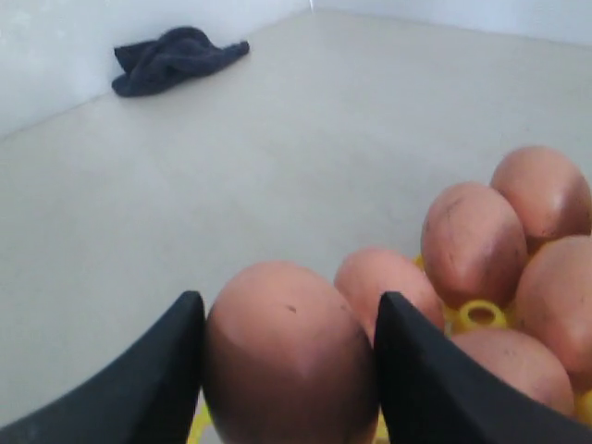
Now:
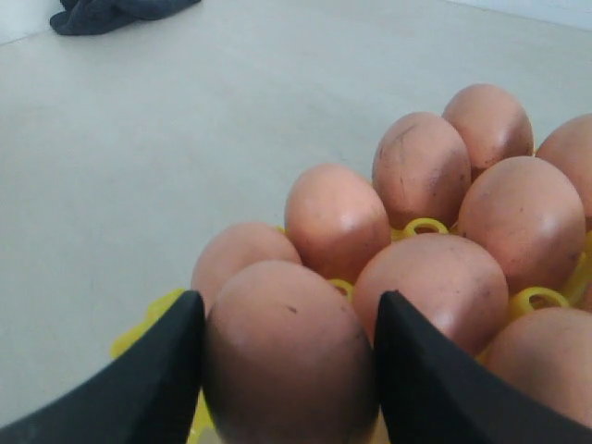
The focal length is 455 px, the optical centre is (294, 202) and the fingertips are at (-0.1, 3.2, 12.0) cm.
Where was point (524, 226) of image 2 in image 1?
[586, 318]
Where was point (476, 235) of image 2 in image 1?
[535, 327]
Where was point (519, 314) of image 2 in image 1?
[587, 419]
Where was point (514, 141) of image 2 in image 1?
[572, 207]
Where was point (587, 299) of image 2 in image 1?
out of view
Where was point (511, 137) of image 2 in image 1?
[568, 202]
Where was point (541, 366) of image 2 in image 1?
out of view
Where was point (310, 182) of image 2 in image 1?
[356, 266]
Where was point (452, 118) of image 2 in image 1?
[502, 186]
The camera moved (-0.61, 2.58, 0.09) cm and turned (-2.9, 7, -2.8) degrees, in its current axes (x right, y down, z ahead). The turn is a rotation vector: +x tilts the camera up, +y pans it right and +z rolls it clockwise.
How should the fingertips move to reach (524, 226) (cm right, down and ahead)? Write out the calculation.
Same point in image 1: (586, 318)
Lens distortion: small
With the camera's turn undone = (586, 318) rotated by (2.9, -7, 2.8) degrees = (505, 299)
Shift in y = 299 - 226 = 73 px
Pixels from centre = 299 - 202 = 97 px
Depth = (focal length · move down - pixels from centre · move ahead) / shift = (455 · 2.58 - 97 · 0.09) / 73 = (1173.9 - 8.73) / 73 = 1165.17 / 73 = 16.0 cm
Right of the camera = (x - centre x) · depth / focal length = (524 - 294) · 16.0 / 455 = 8.1 cm
Down from the camera = (y - centre y) · depth / focal length = (226 - 202) · 16.0 / 455 = 0.8 cm
Offset = (right, down, depth) - fingertips = (8.1, 0.8, 16.0) - (-0.1, 3.2, 12.0) = (8.2, -2.4, 4.0) cm
Between the fingers? no
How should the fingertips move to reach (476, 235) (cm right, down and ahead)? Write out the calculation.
Same point in image 1: (535, 327)
Lens distortion: small
With the camera's turn undone = (535, 327) rotated by (2.9, -7, 2.8) degrees = (460, 306)
Shift in y = 306 - 235 = 71 px
Pixels from centre = 306 - 202 = 104 px
Depth = (focal length · move down - pixels from centre · move ahead) / shift = (455 · 2.58 - 104 · 0.09) / 71 = (1173.9 - 9.36) / 71 = 1164.54 / 71 = 16.4 cm
Right of the camera = (x - centre x) · depth / focal length = (476 - 294) · 16.4 / 455 = 6.6 cm
Down from the camera = (y - centre y) · depth / focal length = (235 - 202) · 16.4 / 455 = 1.2 cm
Offset = (right, down, depth) - fingertips = (6.6, 1.2, 16.4) - (-0.1, 3.2, 12.0) = (6.7, -2.0, 4.4) cm
Between the fingers? no
